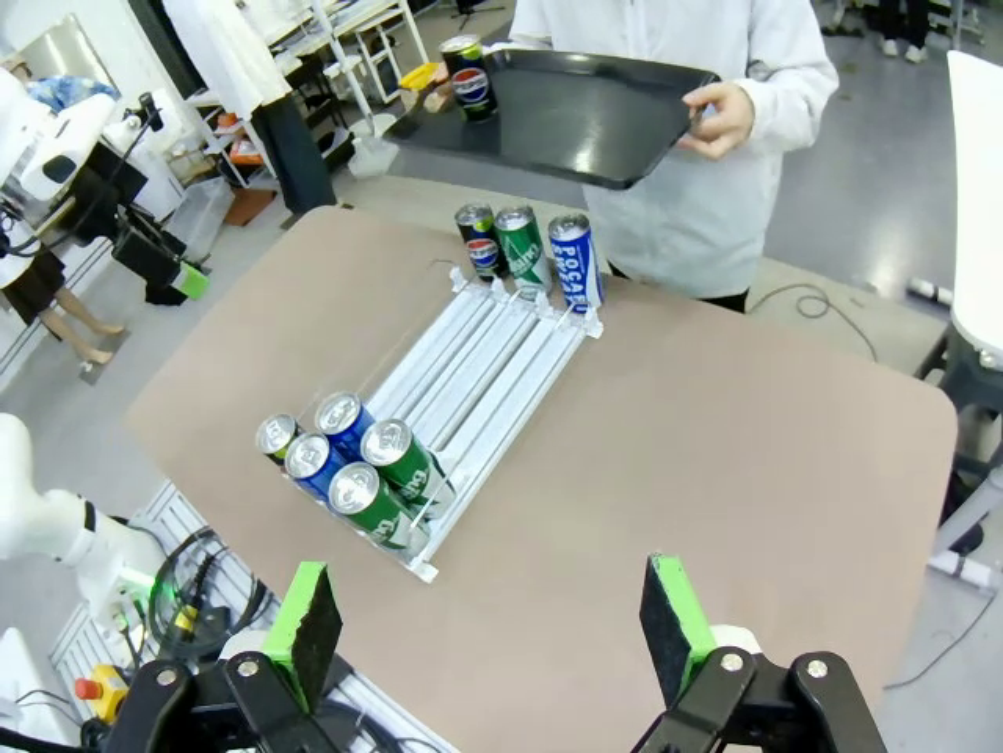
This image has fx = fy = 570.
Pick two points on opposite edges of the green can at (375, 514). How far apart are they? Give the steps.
Real size ≈ 4.9 cm
Endpoints: (360, 530), (396, 494)
Apparent size = √((396 − 360)² + (530 − 494)²) = 51 px
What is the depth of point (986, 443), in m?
1.24
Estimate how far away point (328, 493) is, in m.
0.55
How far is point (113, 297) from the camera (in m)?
3.11
